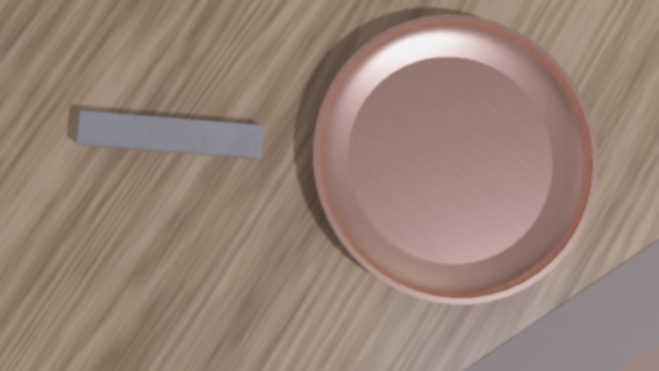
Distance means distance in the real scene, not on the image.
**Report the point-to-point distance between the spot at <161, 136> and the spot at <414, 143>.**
11.9 cm

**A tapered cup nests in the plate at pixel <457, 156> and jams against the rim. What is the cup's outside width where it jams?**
13.0 cm

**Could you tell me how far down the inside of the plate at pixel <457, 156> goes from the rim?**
1.0 cm

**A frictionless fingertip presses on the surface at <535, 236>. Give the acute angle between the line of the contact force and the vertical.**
17°

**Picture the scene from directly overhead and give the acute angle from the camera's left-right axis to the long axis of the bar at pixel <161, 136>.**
4°

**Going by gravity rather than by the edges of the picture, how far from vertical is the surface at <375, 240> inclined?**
74°

